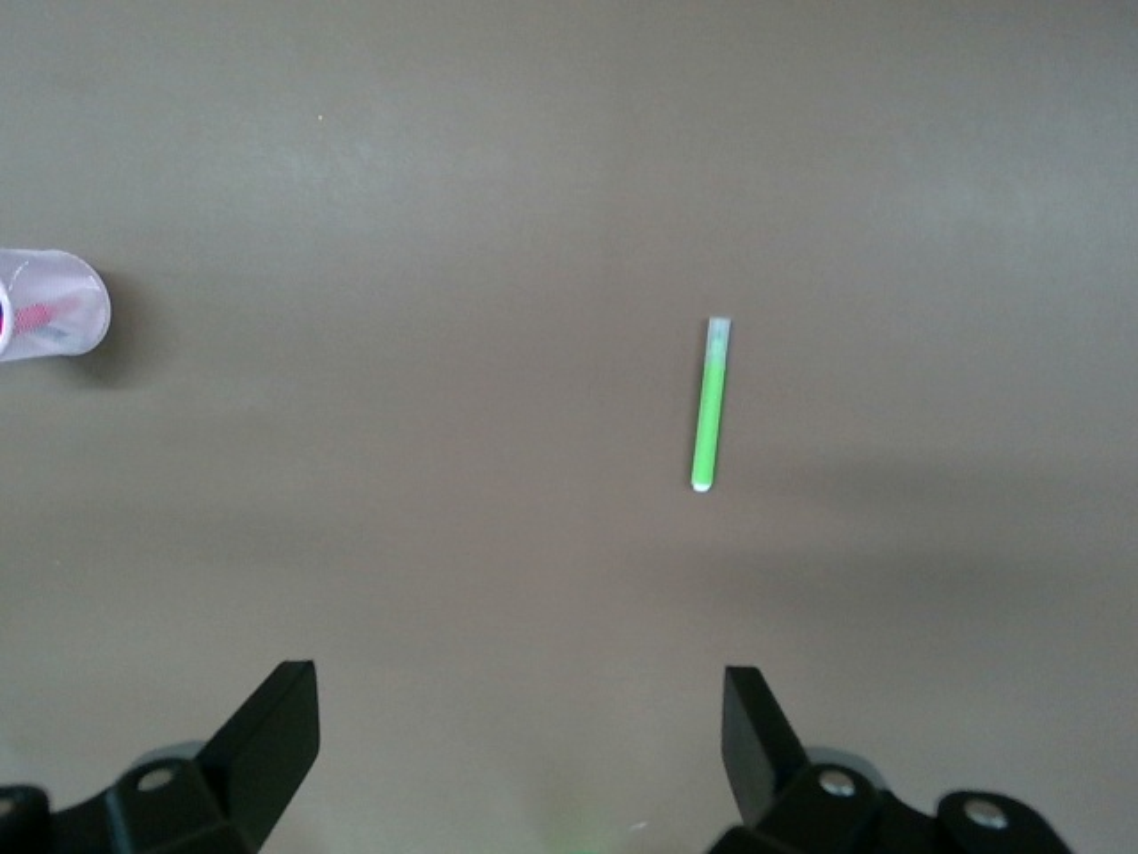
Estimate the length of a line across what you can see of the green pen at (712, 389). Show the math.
True span: about 13.6 cm
Edges: (701, 492), (720, 317)
Span in the image = sqrt((720 - 701)^2 + (492 - 317)^2) = 176 px
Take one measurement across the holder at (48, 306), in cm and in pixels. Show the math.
True span: about 8.0 cm
Edges: (56, 251), (56, 354)
Span in the image = 354 - 251 = 103 px
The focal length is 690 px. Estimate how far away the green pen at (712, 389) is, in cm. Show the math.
Distance = focal length * true span / span in the image = 690 * 13.6 / 176 = 53.3 cm
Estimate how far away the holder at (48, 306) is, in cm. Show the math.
Distance = focal length * true span / span in the image = 690 * 8.0 / 103 = 53.6 cm
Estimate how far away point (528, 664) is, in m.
0.587
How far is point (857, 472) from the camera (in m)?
0.534
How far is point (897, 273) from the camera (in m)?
0.502
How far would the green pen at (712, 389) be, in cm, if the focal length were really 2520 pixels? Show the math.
Distance = focal length * true span / span in the image = 2520 * 13.6 / 176 = 194.7 cm
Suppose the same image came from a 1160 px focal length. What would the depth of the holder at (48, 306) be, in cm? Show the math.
Distance = focal length * true span / span in the image = 1160 * 8.0 / 103 = 90.1 cm
